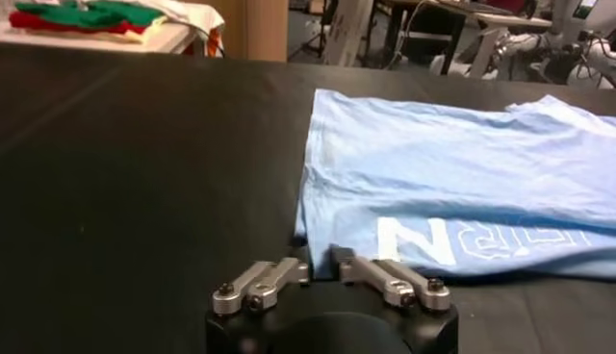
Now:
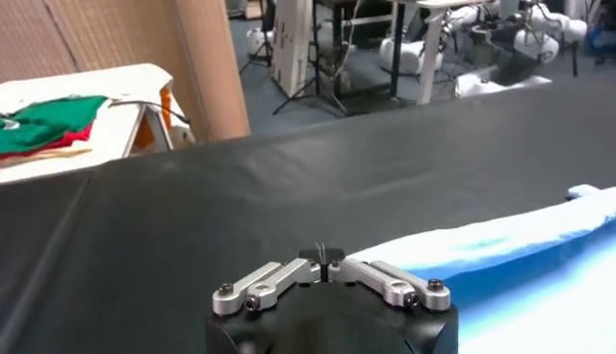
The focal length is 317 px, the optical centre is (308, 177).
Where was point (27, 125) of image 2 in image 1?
[94, 11]
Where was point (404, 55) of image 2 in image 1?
[453, 73]
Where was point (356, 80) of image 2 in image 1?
hidden
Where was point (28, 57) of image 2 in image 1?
out of view
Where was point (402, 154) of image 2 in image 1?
[410, 99]
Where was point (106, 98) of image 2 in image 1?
[163, 14]
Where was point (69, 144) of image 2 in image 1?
[124, 32]
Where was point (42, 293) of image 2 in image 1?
[74, 110]
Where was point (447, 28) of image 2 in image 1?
[501, 50]
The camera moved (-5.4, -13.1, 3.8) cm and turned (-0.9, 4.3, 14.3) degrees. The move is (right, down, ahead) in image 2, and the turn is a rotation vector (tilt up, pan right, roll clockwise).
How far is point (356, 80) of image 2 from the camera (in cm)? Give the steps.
In image 1: hidden, so can't triangulate
Estimated depth ≈ 290.7 cm
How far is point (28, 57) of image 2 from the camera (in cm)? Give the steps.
In image 1: out of view, so can't triangulate
Estimated depth ≈ 136.9 cm
